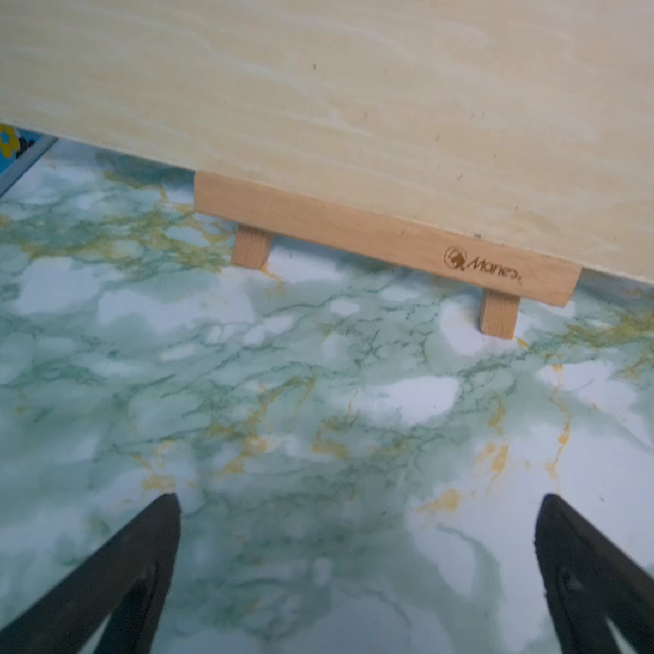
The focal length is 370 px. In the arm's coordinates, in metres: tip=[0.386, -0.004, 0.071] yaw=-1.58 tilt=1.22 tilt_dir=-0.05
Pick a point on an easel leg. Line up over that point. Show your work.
Easel leg: at (498, 316)
Spot straight below the gripper: (335, 561)
Error right in the image ≈ 0.088 m
Error up in the image ≈ 0.108 m
Image right, in the arm's axes = (cos(yaw), sin(yaw)) = (cos(-1.58), sin(-1.58)) = (-0.009, -1.000)
Image up, in the arm's axes = (-sin(yaw), cos(yaw)) = (1.000, -0.009)
Move = error right × image right + error up × image up = 0.088 × (-0.009, -1.000) + 0.108 × (1.000, -0.009) = (0.107, -0.089) m
New position = tip + move = (0.386, -0.004) + (0.107, -0.089) = (0.493, -0.093) m
Length of the move = √(0.107² + (-0.089)²) = 0.139 m
Lined up before the move (within 0.02 m)? 0.139 ≥ 0.02, so no
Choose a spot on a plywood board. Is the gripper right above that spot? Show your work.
Plywood board: at (629, 137)
Spot straight below the gripper: (335, 561)
Error right in the image ≈ 0.107 m
Error up in the image ≈ 0.118 m
Image right, in the arm's axes = (cos(yaw), sin(yaw)) = (cos(-1.58), sin(-1.58)) = (-0.009, -1.000)
Image up, in the arm's axes = (-sin(yaw), cos(yaw)) = (1.000, -0.009)
Move = error right × image right + error up × image up = 0.107 × (-0.009, -1.000) + 0.118 × (1.000, -0.009) = (0.117, -0.108) m
New position = tip + move = (0.386, -0.004) + (0.117, -0.108) = (0.503, -0.112) m
Length of the move = √(0.117² + (-0.108)²) = 0.159 m
Lined up (within 0.02 m)? 0.159 ≥ 0.02, so no
